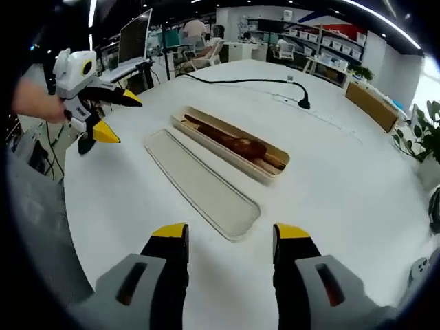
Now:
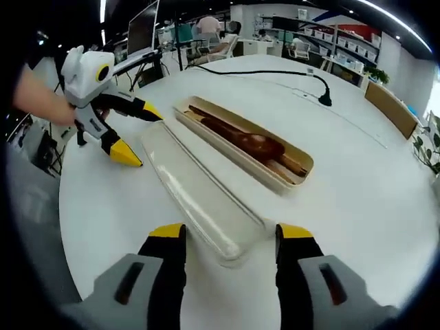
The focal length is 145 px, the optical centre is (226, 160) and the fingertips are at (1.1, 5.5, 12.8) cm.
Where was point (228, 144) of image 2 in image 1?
[221, 146]
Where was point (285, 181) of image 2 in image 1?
[268, 174]
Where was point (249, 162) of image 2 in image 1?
[238, 160]
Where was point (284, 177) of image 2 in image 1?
[266, 170]
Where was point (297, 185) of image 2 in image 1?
[276, 175]
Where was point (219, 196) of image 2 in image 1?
[220, 186]
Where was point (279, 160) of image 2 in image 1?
[263, 158]
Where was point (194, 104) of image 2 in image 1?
[189, 114]
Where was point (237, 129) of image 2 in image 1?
[227, 135]
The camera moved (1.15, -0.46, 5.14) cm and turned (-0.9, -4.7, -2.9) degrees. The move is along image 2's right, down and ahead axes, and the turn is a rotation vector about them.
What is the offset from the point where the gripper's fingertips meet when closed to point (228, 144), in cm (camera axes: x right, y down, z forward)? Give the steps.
Match in image 1: (221, 146)
Lens distortion: small
Without the rotation = (221, 146) rotated by (0.9, 4.7, 2.9) degrees = (234, 144)
Shift in x = 234 - 228 = 6 px, too small to triangulate
Estimated depth ~ 18.6 cm
Right of the camera ~ 0.3 cm
Down from the camera ~ -2.2 cm
Offset = (right, down, depth) - fingertips = (0.3, -2.2, 18.6) - (1.1, 5.5, 12.8) = (-0.8, -7.7, 5.8) cm
Between the fingers? no
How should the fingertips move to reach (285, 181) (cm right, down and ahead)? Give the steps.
Match in image 1: (268, 174)
Lens distortion: small
Without the rotation = (268, 174) rotated by (0.9, 4.7, 2.9) degrees = (280, 175)
Shift in y = 175 - 181 = -6 px, too small to triangulate
Estimated depth ~ 14.6 cm
Right of the camera ~ 6.3 cm
Down from the camera ~ 2.3 cm
Offset = (right, down, depth) - fingertips = (6.3, 2.3, 14.6) - (1.1, 5.5, 12.8) = (5.2, -3.2, 1.8) cm
Between the fingers? no
